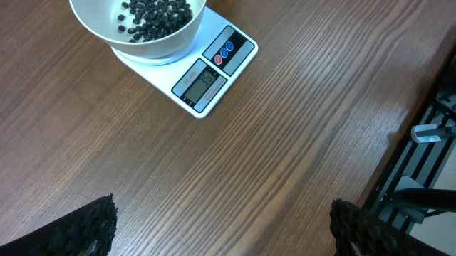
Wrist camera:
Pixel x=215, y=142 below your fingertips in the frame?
no
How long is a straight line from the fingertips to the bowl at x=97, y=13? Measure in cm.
33.2
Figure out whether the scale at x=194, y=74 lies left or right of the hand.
left
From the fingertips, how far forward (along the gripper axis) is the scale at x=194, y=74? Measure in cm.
26.5
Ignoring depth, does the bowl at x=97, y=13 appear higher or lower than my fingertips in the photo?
higher
